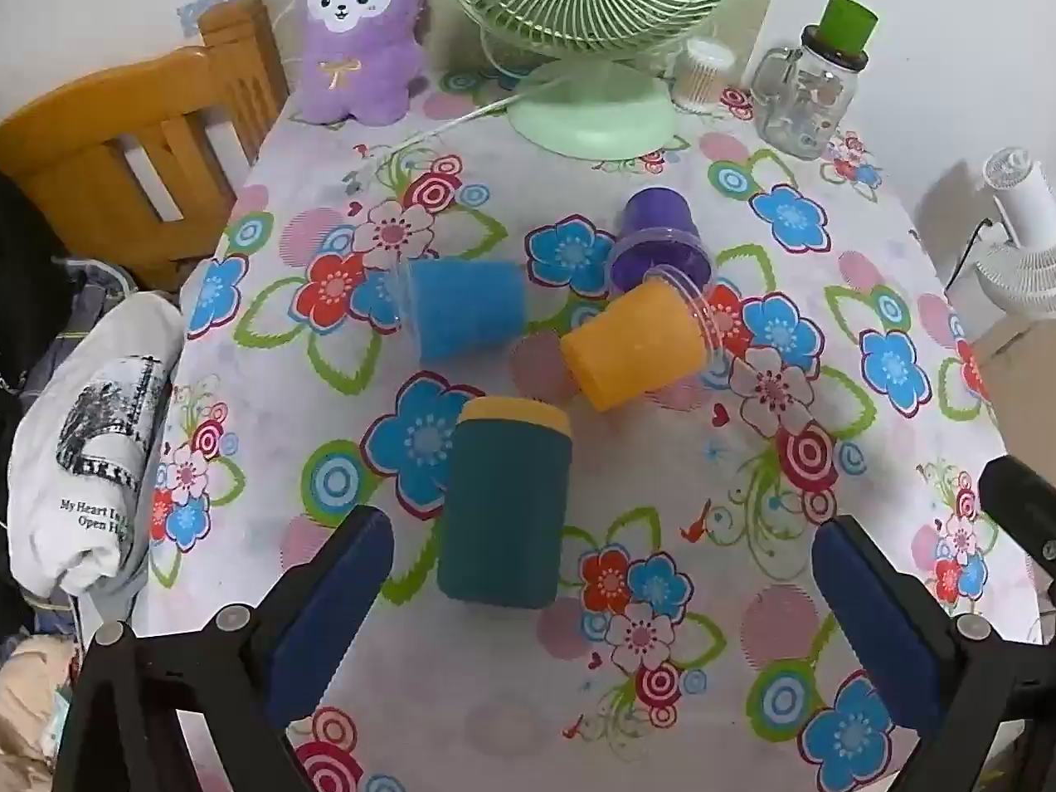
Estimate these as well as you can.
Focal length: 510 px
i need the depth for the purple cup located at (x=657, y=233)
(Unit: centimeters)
32.2 cm.
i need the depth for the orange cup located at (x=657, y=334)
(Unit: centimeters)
30.2 cm.
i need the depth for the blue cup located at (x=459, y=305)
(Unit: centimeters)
29.6 cm.
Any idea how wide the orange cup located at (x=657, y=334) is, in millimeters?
62 mm.
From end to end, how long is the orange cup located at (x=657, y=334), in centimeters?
9.3 cm.
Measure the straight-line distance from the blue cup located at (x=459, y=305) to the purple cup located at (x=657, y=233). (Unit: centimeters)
13.4 cm.
